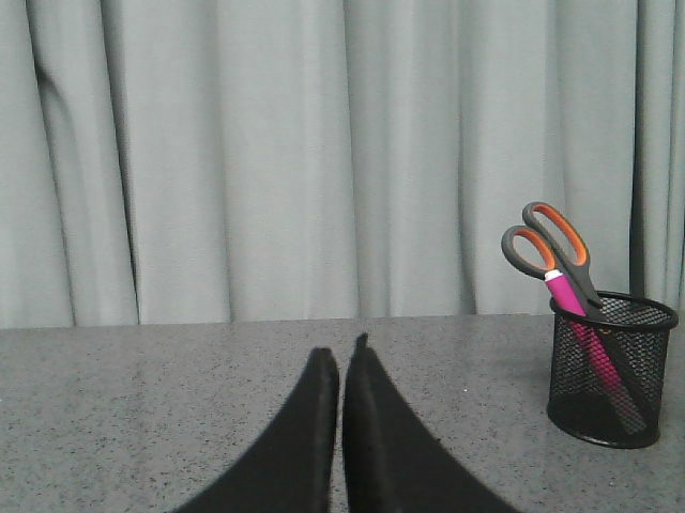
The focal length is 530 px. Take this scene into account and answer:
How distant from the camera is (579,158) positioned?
699 mm

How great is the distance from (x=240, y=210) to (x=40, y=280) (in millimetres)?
239

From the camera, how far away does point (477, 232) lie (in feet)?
2.224

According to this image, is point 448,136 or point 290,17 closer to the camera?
point 290,17

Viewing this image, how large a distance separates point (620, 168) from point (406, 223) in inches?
11.85

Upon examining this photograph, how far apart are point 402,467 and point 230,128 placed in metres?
0.609

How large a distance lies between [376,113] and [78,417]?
17.47 inches

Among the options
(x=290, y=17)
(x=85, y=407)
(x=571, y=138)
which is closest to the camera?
(x=85, y=407)

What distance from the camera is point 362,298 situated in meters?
0.681

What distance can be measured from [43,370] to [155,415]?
15.9 cm

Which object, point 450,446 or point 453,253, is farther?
point 453,253

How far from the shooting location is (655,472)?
36.5 centimetres

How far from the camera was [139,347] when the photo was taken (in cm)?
56.5

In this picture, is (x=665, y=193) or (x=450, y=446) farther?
(x=665, y=193)

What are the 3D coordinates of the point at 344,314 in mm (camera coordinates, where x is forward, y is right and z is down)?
(664, 1, 100)

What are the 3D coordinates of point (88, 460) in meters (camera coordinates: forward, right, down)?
(0.373, -0.179, 0.158)

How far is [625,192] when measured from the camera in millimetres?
708

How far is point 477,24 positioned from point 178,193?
0.405 metres

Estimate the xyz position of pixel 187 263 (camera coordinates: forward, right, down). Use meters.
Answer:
(0.624, -0.183, 0.033)

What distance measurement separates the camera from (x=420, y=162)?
0.635 m

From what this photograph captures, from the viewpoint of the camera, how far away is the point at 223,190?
638 mm

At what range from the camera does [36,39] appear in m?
0.574

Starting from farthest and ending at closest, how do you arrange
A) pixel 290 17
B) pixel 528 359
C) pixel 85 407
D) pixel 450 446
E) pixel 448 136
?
pixel 448 136
pixel 290 17
pixel 528 359
pixel 85 407
pixel 450 446
